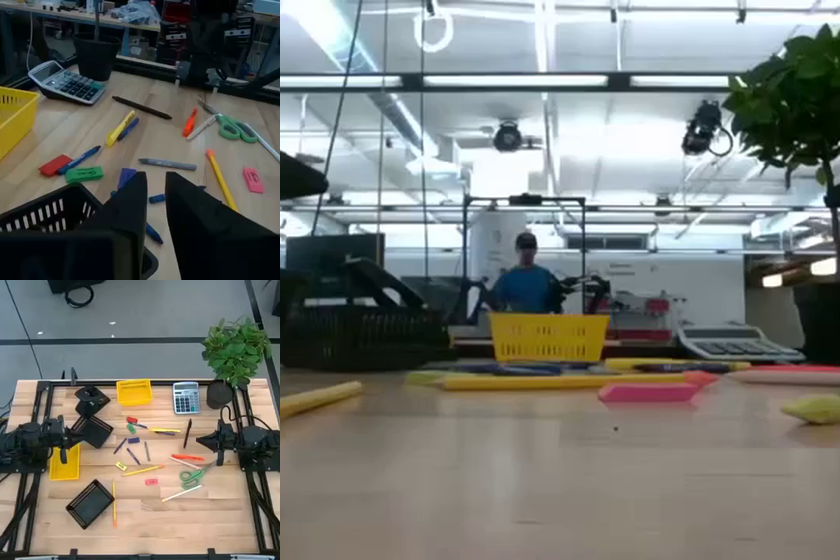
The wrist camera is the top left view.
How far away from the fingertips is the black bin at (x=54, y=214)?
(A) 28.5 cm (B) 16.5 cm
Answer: B
